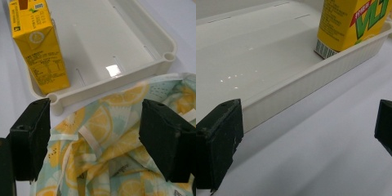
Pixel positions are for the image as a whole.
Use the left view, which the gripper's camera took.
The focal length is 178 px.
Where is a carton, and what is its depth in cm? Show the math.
Location: (38, 49)
Edge pixels: (20, 50), (56, 38)
Apparent size = sqrt((56 - 20)^2 + (50 - 38)^2) = 38 px
Real size: about 4.0 cm
Depth = focal length * real size / apparent size = 178 * 4.0 / 38 = 18.7 cm
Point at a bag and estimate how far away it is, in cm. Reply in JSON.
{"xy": [109, 122], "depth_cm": 16.3}
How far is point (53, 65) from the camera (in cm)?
21.6
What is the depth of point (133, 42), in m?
0.293
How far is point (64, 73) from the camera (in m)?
0.230
